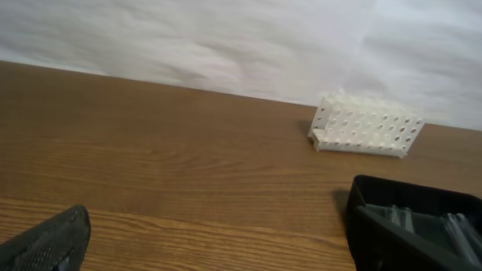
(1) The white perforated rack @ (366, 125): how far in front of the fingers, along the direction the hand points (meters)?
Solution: 0.355 m.
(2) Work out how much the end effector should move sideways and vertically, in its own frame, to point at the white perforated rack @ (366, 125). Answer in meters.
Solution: Right: 0.238 m, down: 0.132 m.
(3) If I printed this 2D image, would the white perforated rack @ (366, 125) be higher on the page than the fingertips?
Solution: Yes.
